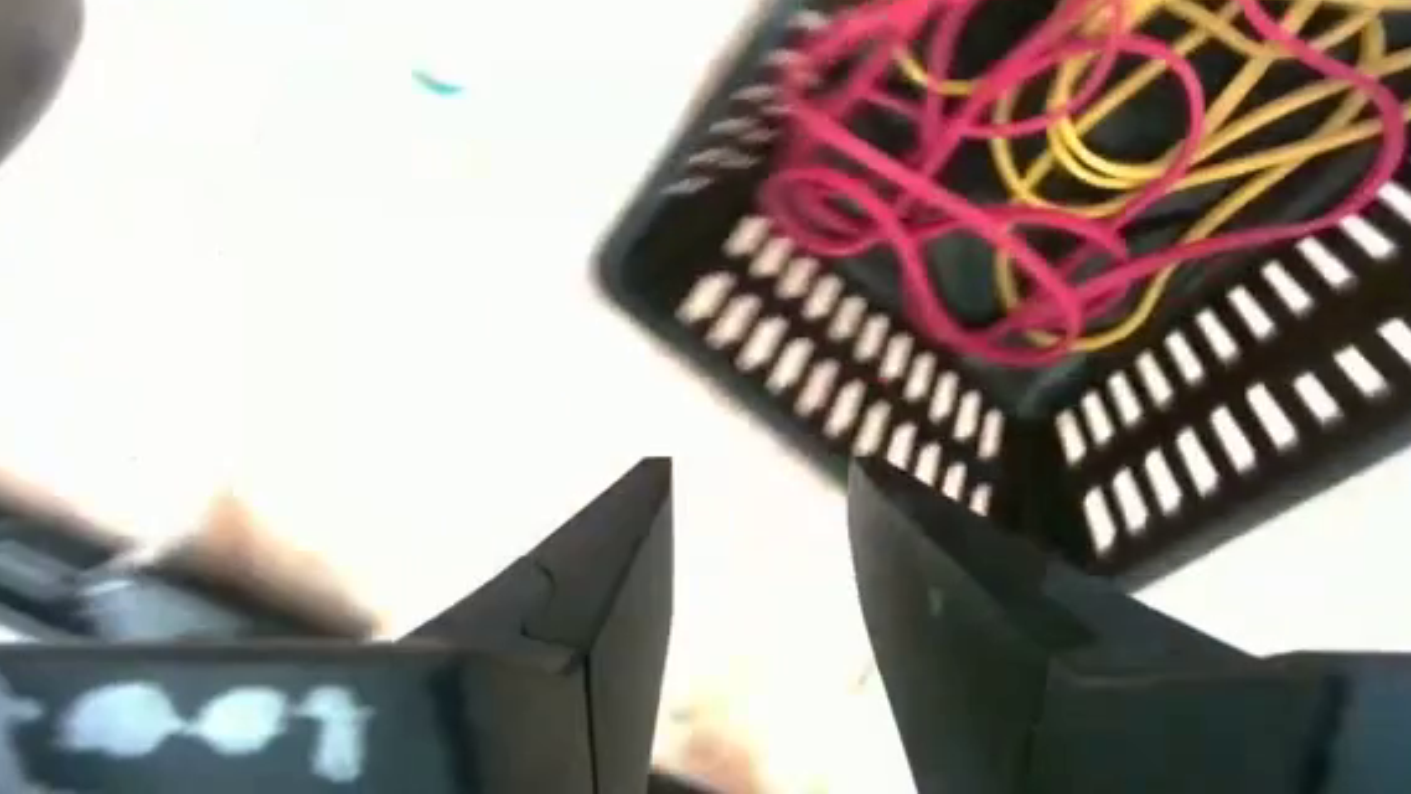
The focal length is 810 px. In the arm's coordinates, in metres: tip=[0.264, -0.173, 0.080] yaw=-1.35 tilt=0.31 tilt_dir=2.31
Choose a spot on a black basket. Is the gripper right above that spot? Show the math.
Black basket: at (889, 413)
Going straight down, the gripper lands at: (829, 299)
Offset right in the image ~ 0.014 m
Offset up in the image ~ -0.018 m
Image right, in the arm's axes = (cos(yaw), sin(yaw)) = (cos(-1.35), sin(-1.35)) = (0.219, -0.976)
Image up, in the arm's axes = (-sin(yaw), cos(yaw)) = (0.976, 0.219)
Move = offset right * image right + offset up * image up = 0.014 * (0.219, -0.976) + (-0.018) * (0.976, 0.219) = (-0.015, -0.018) m
Target = tip + move = (0.264, -0.173) + (-0.015, -0.018) = (0.249, -0.191) m
Distance to move = sqrt((-0.015)**2 + (-0.018)**2) = 0.023 m
Lined up (within 0.02 m)? 0.023 >= 0.02, so no
